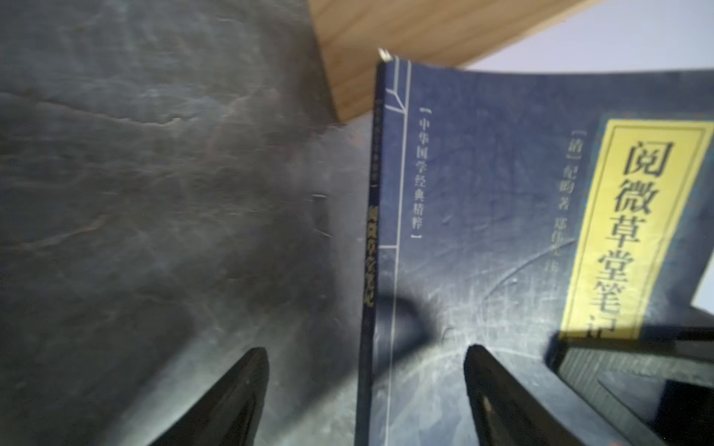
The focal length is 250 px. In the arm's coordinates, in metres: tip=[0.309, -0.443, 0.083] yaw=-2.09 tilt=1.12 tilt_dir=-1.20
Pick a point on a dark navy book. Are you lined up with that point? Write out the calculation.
Dark navy book: at (526, 171)
Going straight down, the gripper lands at: (359, 364)
Gap right in the image ≈ 0.031 m
Gap up in the image ≈ 0.068 m
Image right, in the arm's axes = (cos(yaw), sin(yaw)) = (cos(-2.09), sin(-2.09)) = (-0.496, -0.868)
Image up, in the arm's axes = (-sin(yaw), cos(yaw)) = (0.868, -0.496)
Move = gap right · image right + gap up · image up = 0.031 · (-0.496, -0.868) + 0.068 · (0.868, -0.496) = (0.044, -0.061) m
Target = tip + move = (0.309, -0.443) + (0.044, -0.061) = (0.353, -0.504) m
Distance to move = √(0.044² + (-0.061)²) = 0.075 m
Lined up (within 0.02 m)? 0.075 ≥ 0.02, so no
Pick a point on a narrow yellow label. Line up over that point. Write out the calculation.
Narrow yellow label: at (653, 154)
Going straight down, the gripper lands at: (359, 364)
Gap right in the image ≈ 0.056 m
Gap up in the image ≈ 0.072 m
Image right, in the arm's axes = (cos(yaw), sin(yaw)) = (cos(-2.09), sin(-2.09)) = (-0.496, -0.868)
Image up, in the arm's axes = (-sin(yaw), cos(yaw)) = (0.868, -0.496)
Move = gap right · image right + gap up · image up = 0.056 · (-0.496, -0.868) + 0.072 · (0.868, -0.496) = (0.035, -0.084) m
Target = tip + move = (0.309, -0.443) + (0.035, -0.084) = (0.344, -0.527) m
Distance to move = √(0.035² + (-0.084)²) = 0.091 m
Already lined up (within 0.02 m)? 0.091 ≥ 0.02, so no
